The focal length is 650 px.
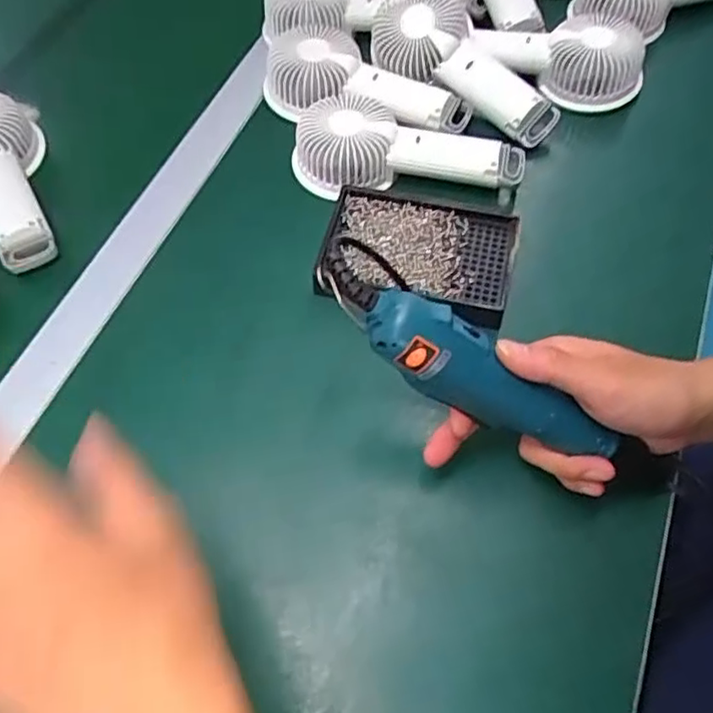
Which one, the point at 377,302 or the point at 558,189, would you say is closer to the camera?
the point at 377,302

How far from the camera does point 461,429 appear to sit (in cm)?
36.8

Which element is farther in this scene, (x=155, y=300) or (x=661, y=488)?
(x=155, y=300)

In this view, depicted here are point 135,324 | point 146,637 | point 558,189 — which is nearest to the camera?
point 146,637

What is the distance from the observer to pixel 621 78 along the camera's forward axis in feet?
1.784

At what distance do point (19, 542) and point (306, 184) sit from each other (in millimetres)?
362

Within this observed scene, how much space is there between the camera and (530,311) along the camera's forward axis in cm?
52.3

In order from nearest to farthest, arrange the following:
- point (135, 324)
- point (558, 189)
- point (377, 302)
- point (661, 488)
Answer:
point (377, 302)
point (661, 488)
point (135, 324)
point (558, 189)

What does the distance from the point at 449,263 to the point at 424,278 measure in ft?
0.086

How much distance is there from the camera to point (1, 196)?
19.08 inches

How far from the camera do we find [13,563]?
23.8cm

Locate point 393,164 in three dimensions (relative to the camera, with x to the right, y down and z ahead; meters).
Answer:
(0.029, -0.151, 0.507)

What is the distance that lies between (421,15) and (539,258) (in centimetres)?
22.7

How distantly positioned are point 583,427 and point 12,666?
0.287 metres

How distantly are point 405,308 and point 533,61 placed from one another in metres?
0.351

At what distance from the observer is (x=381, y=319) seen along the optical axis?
1.065 ft

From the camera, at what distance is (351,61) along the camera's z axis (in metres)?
0.542

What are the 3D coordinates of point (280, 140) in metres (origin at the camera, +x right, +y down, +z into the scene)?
(-0.064, -0.180, 0.541)

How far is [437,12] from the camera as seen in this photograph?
0.558 m

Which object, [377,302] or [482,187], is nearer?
[377,302]

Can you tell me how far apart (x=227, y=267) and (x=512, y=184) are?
0.764ft

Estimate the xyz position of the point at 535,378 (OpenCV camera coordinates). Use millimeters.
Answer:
(93, 12, 338)

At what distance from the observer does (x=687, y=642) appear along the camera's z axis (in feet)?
1.125
